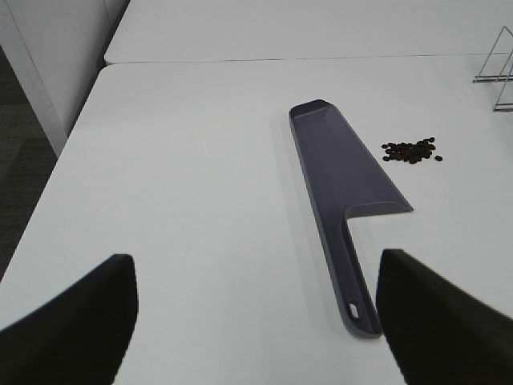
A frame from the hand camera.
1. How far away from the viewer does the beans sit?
50.5 cm
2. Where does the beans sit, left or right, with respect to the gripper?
right
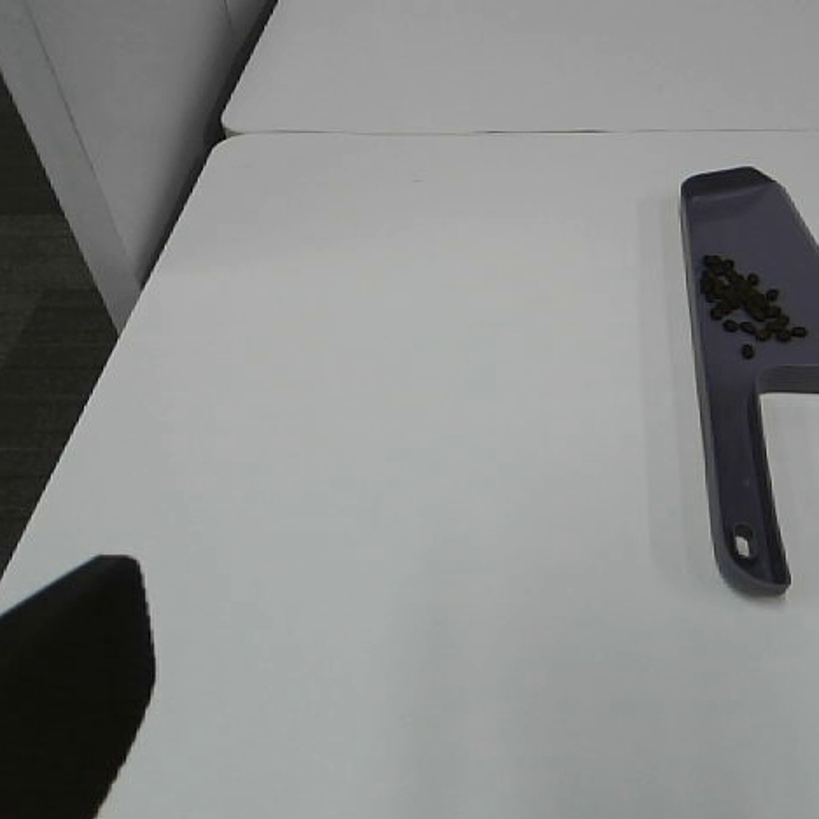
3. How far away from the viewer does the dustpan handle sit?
41.9 cm
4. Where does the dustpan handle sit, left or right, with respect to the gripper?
right
